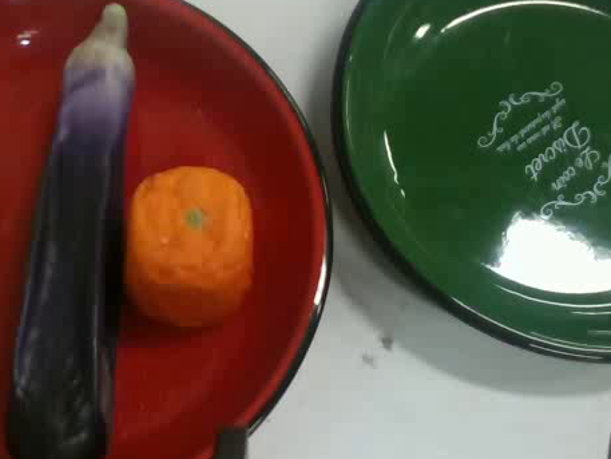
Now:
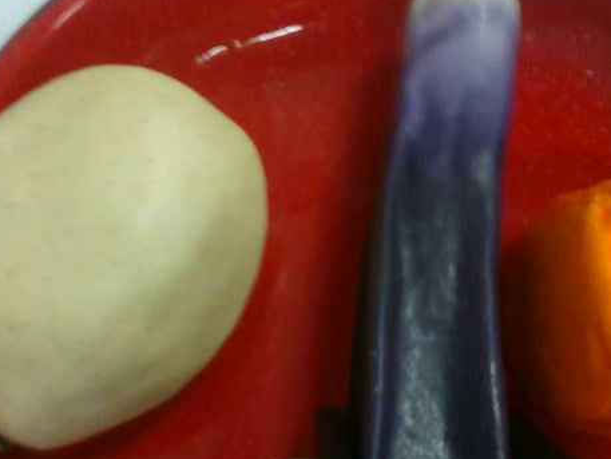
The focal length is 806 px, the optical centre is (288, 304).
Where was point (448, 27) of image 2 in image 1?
[84, 80]
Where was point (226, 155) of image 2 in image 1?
out of view
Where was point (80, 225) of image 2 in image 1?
out of view
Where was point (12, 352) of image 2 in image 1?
out of view
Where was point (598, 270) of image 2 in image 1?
[135, 220]
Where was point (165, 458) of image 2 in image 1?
out of view
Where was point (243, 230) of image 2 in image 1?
out of view
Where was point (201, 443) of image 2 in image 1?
out of view
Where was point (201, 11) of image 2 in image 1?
out of view
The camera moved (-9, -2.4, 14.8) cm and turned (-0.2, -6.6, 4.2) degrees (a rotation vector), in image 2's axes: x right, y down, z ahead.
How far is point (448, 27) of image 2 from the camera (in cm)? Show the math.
Match in image 1: (84, 80)
Lens distortion: small
Without the rotation = (84, 80) rotated by (0.2, 6.6, -4.2) degrees = (165, 94)
Disparity in x = 165 - 448 = -283 px
Pixels from centre = 165 - 288 = -123 px
Depth = (focal length * move right - pixels from centre * move ahead) / disparity = (806 * (-9) - (-123) * 14.8) / (-283) = (-7254 - (-1820.4)) / (-283) = -5433.6 / (-283) = 19.2 cm
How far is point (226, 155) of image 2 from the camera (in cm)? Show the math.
Match in image 1: out of view, so can't triangulate
Depth by eye ≈ 18.6 cm
